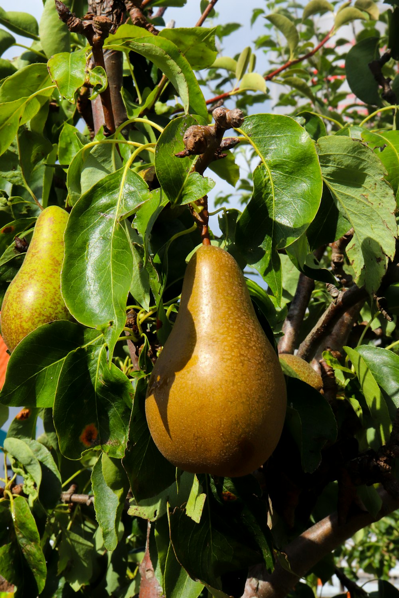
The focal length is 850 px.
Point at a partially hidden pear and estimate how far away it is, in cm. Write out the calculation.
Position in the image: (215, 376)
Opposite edges: (213, 247), (217, 475)
Apparent size = sqrt((217 - 213)^2 + (475 - 247)^2) = 228 px
True size ≈ 12.0 cm
Distance = focal length * true size / apparent size = 850 * 12.0 / 228 = 44.7 cm
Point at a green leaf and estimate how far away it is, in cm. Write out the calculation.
Position in the image: (100, 254)
Opposite edges: (109, 358), (113, 173)
Apparent size = sqrt((113 - 109)^2 + (358 - 173)^2) = 185 px
True size ≈ 10.2 cm
Distance = focal length * true size / apparent size = 850 * 10.2 / 185 = 46.9 cm
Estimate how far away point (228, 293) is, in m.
0.48
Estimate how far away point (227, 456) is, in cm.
43.5
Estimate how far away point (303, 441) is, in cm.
53.3
